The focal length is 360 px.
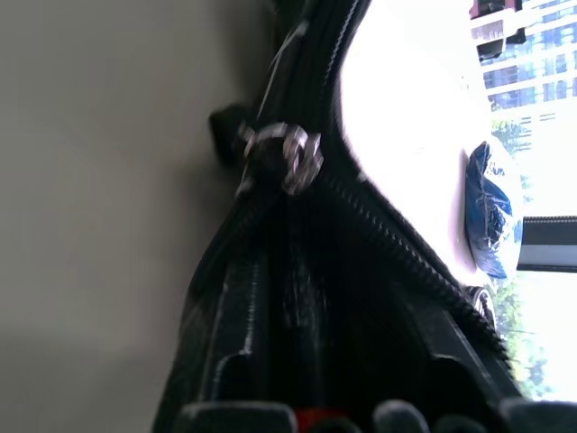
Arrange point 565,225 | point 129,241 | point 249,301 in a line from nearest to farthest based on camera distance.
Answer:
point 249,301 < point 129,241 < point 565,225

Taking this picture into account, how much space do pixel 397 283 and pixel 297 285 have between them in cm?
1.9

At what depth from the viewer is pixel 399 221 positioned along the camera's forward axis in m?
0.069

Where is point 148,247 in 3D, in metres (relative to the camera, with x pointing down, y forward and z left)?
(0.009, 0.099, 0.038)

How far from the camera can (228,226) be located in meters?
0.073

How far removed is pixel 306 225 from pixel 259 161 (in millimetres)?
16

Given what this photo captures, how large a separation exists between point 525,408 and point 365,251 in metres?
0.033

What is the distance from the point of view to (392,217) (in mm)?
69

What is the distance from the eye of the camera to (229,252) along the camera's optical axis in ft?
0.229

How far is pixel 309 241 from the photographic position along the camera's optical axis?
0.073 m

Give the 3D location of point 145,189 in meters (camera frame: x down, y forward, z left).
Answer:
(-0.008, 0.102, 0.040)

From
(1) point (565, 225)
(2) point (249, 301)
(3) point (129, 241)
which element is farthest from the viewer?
(1) point (565, 225)

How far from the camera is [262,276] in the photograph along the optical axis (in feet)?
0.216

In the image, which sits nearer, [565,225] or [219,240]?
[219,240]

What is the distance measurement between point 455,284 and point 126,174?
0.282ft

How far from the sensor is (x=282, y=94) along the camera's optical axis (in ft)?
0.260

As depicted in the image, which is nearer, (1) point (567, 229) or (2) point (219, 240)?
(2) point (219, 240)

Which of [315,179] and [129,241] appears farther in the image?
[129,241]

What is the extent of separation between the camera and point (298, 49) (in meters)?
0.080

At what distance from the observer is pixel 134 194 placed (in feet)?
0.325

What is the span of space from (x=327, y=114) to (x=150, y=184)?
0.057 m

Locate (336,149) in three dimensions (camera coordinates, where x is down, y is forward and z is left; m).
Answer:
(-0.014, 0.073, -0.011)
